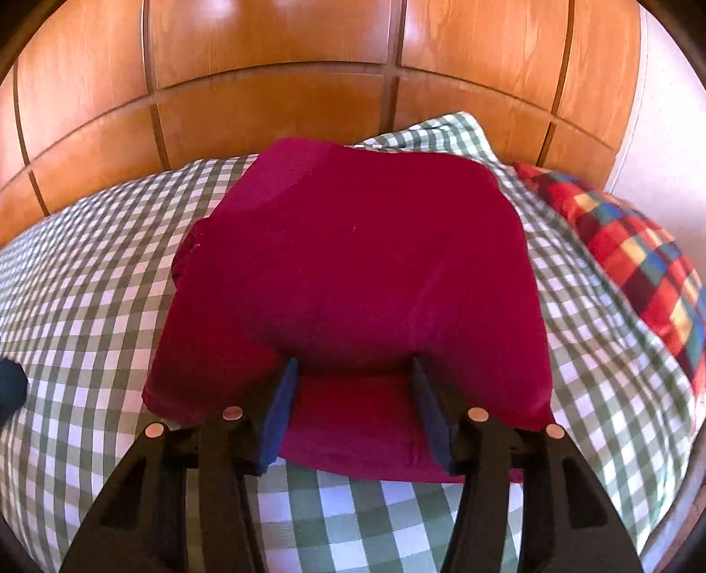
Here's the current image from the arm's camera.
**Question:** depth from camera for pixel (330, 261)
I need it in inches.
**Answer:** 5.4 inches.

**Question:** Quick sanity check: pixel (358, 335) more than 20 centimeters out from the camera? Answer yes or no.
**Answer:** No.

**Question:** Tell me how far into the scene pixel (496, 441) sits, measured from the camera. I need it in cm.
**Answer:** 6.1 centimeters.

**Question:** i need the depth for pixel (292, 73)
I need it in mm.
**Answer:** 288 millimeters.

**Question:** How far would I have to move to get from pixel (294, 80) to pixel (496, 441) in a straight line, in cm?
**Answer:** 42.6 centimeters.

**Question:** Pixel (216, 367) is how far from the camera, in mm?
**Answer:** 106 millimeters.

